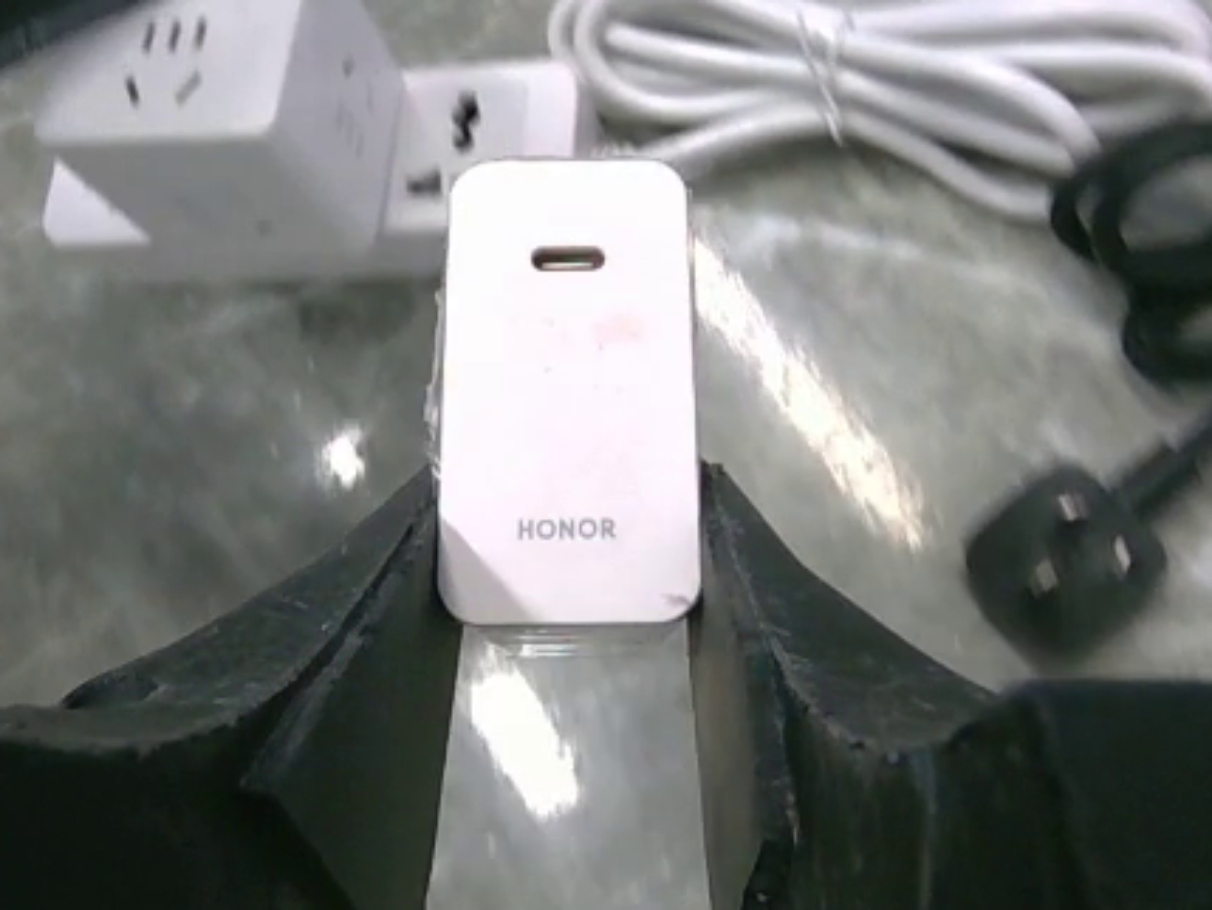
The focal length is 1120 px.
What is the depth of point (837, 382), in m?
0.285
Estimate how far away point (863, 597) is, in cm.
26.8
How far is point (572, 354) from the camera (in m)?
0.125
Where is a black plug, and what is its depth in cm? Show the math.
Position in the image: (1066, 560)
Edges: (995, 626), (1132, 503)
Span in the image = sqrt((1132 - 995)^2 + (626 - 503)^2) = 184 px
True span ≈ 4.0 cm
Distance from the camera = focal length * true span / span in the image = 1120 * 4.0 / 184 = 24.3 cm
